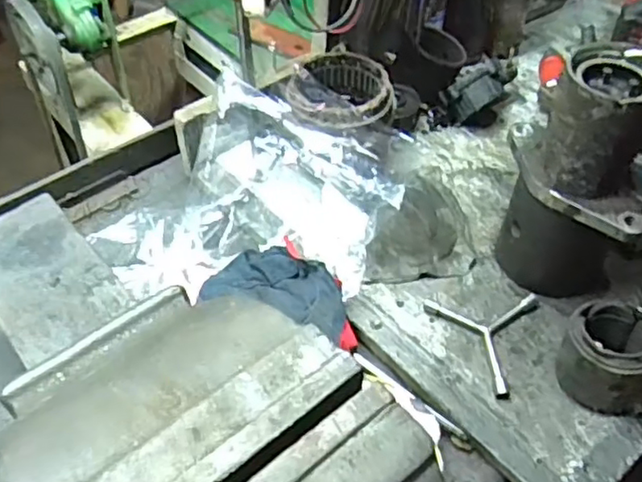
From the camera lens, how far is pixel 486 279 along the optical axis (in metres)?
0.710

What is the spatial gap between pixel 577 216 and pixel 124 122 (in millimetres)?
731

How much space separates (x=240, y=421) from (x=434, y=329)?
14.36 inches

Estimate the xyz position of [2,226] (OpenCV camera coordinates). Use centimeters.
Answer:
(-30.0, -1.4, 59.8)

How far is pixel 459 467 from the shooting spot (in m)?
0.598

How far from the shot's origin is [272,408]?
34.5 cm

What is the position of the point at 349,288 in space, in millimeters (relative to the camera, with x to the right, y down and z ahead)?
(30, 52, 688)

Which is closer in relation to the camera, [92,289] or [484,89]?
[92,289]

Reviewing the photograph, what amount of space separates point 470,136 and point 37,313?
1.946 ft

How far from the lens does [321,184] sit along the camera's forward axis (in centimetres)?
77.4

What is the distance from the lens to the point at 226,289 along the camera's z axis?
2.291ft

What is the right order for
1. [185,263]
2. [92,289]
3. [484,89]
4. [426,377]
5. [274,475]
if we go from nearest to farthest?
[274,475] < [92,289] < [426,377] < [185,263] < [484,89]

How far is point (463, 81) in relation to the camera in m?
0.834

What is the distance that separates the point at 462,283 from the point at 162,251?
13.70 inches

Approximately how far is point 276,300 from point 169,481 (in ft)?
1.195

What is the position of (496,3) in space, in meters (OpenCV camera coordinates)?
(0.253, -0.341, 0.920)

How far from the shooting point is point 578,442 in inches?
23.37

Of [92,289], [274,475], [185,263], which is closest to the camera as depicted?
[274,475]

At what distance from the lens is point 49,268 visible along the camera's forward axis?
0.565 meters

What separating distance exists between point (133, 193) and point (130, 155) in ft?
0.159

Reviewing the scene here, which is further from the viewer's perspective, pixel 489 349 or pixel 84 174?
pixel 84 174

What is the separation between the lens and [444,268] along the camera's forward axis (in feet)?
2.339

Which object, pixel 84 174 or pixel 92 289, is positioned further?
pixel 84 174
